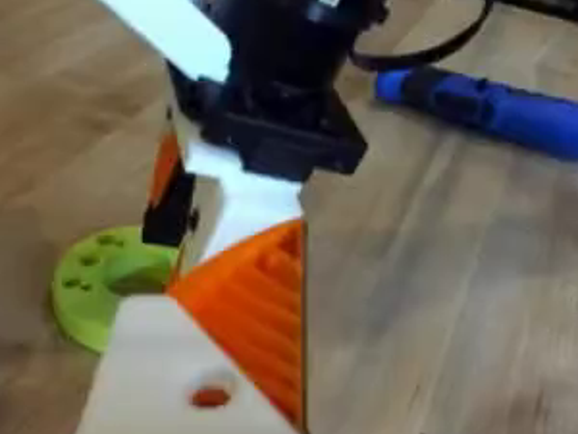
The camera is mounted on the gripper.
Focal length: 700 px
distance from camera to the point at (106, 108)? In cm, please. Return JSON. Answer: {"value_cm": 56.5}
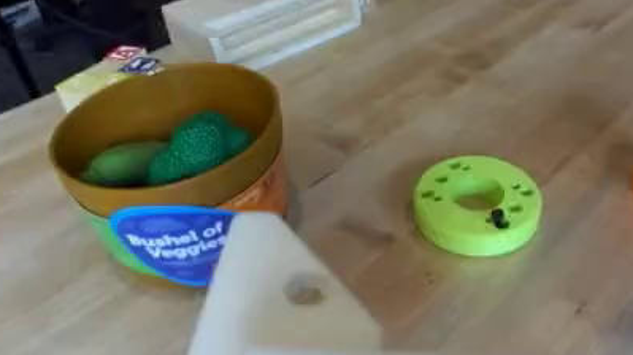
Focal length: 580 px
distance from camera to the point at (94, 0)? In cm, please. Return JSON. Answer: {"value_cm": 152.5}
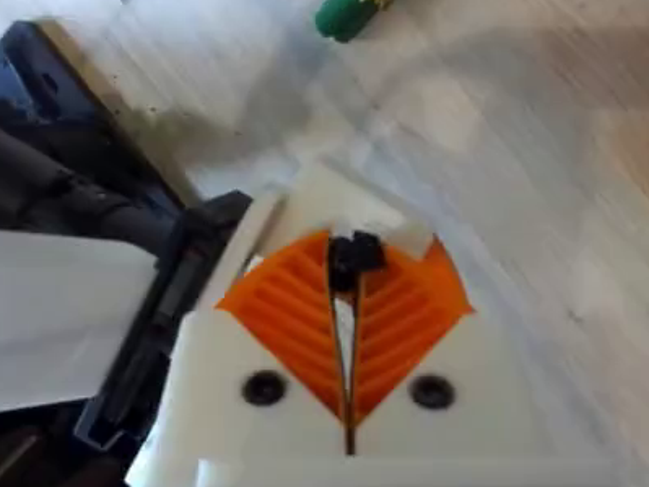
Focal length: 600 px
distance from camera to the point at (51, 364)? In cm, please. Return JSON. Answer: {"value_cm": 18.8}
